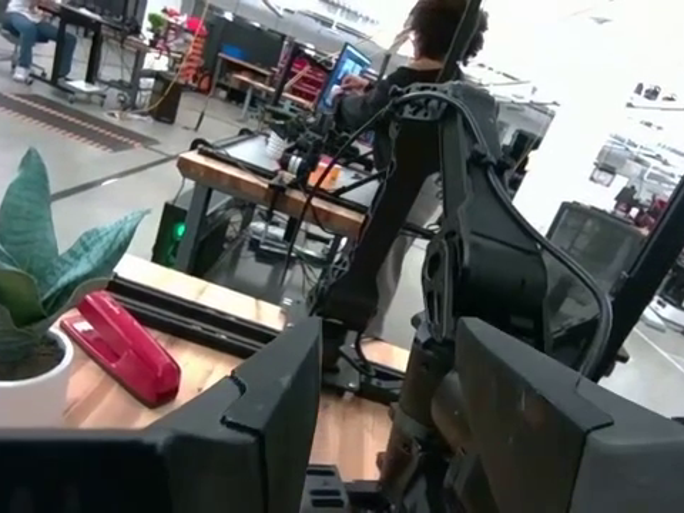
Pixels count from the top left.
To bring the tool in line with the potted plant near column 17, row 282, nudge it left.
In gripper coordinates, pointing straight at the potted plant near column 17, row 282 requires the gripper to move down.
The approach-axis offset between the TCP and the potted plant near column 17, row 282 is 8.7in.
